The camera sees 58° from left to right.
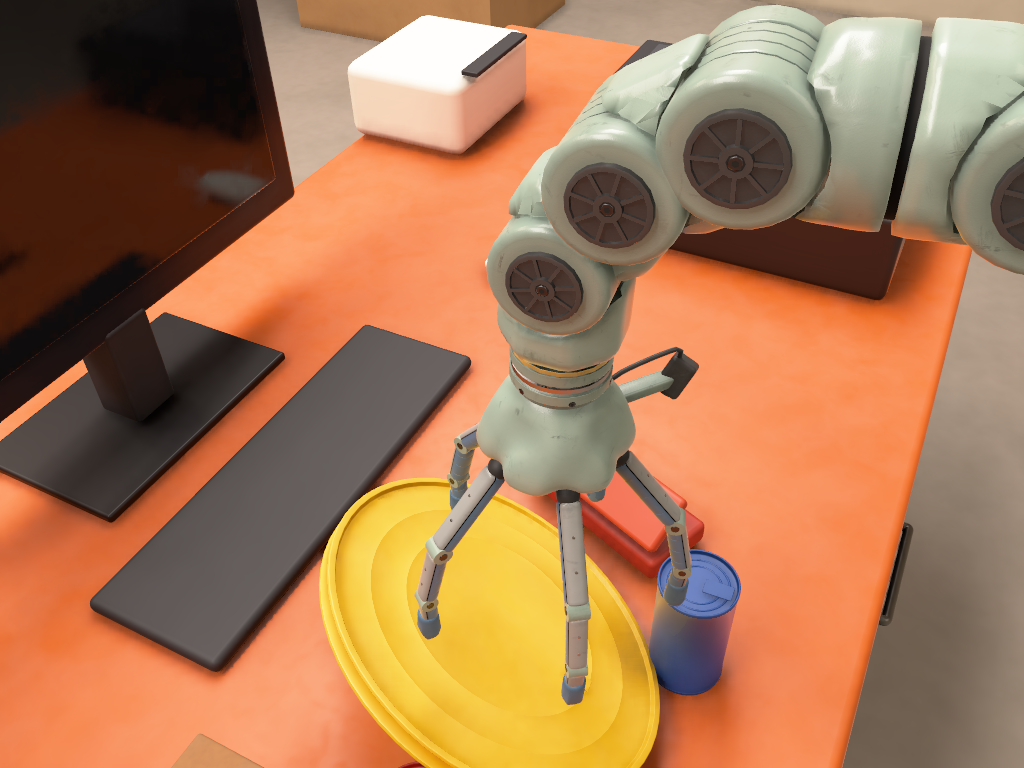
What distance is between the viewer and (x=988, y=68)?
33.8 centimetres

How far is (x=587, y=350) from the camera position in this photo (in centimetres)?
48.6

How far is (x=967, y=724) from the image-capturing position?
1.700 metres

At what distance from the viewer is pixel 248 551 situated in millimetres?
926

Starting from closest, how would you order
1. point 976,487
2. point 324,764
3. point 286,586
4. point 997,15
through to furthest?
1. point 324,764
2. point 286,586
3. point 976,487
4. point 997,15

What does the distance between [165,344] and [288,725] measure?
568 millimetres

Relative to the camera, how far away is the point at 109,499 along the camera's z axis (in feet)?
3.245

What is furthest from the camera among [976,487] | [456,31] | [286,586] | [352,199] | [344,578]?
[976,487]

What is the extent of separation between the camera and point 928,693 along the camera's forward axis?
174.7cm

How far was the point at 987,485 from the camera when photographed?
83.81 inches

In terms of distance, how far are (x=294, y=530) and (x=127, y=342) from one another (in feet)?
0.944

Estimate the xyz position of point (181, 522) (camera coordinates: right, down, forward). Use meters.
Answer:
(-0.339, 0.142, 0.956)

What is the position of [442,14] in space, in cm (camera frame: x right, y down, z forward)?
(-29.3, -155.6, 392.1)

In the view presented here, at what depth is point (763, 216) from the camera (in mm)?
387

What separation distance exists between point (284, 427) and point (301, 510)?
0.130m

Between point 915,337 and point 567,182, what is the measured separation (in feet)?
2.993

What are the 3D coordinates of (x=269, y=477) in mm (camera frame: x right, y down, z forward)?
(-260, 100, 1000)

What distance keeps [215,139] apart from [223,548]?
45.1cm

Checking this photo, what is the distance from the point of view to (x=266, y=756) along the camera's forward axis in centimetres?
78.6

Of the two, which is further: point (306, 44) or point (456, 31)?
point (306, 44)

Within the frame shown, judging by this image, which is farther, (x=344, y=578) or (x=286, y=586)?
(x=286, y=586)

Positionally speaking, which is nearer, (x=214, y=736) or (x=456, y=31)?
(x=214, y=736)

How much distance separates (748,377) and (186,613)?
2.243ft
